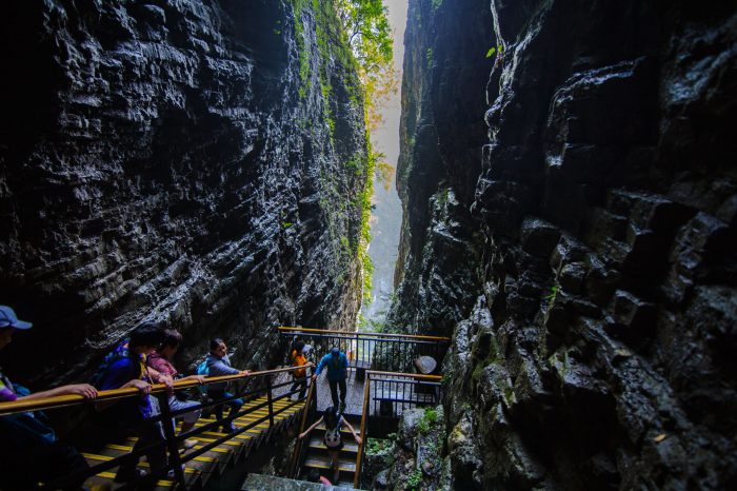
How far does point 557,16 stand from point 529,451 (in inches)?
218

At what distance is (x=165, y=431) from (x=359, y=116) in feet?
52.0

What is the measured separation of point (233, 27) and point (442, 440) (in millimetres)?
9423

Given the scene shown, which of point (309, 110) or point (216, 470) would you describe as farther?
point (309, 110)

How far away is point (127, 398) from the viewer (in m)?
2.68

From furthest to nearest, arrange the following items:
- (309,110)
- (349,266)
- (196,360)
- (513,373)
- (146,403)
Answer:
1. (349,266)
2. (309,110)
3. (196,360)
4. (513,373)
5. (146,403)

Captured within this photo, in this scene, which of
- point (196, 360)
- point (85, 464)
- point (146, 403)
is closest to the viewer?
point (85, 464)

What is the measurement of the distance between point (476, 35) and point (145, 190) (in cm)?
755

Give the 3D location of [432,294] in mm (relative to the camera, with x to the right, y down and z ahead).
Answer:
(1867, 1435, 9438)

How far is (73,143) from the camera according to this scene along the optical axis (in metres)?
3.57

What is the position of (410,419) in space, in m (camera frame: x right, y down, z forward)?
(0.90, 3.77, 6.96)

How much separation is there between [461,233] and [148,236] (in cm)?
697

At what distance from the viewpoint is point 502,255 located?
565 centimetres

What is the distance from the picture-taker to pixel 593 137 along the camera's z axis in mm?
3715

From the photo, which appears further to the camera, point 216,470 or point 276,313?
point 276,313

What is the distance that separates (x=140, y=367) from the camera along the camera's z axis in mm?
2818

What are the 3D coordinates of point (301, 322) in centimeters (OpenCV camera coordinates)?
(-222, 257, 1071)

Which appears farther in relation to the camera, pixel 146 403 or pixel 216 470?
pixel 216 470

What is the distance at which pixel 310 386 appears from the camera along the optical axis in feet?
23.3

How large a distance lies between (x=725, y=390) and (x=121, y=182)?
20.5ft

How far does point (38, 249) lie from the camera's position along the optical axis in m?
3.28

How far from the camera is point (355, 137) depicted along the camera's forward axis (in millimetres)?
15742

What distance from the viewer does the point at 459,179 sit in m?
8.81
